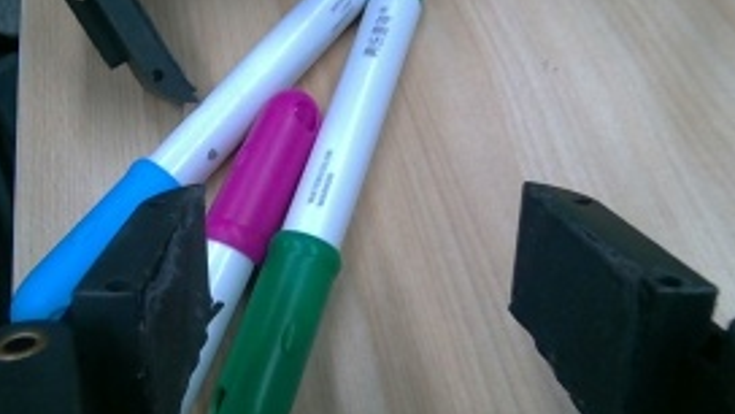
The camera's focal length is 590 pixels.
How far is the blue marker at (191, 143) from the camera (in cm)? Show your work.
Actual size ≈ 1.3 cm
Edge pixels: (177, 128), (215, 167)
Size in the image = √((215 − 177)² + (167 − 128)²) = 54 px
Depth = focal length × actual size / size in the image = 590 × 1.3 / 54 = 14.2 cm
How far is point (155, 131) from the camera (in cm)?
16.4
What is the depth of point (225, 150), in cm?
14.8
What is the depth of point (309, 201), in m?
0.13
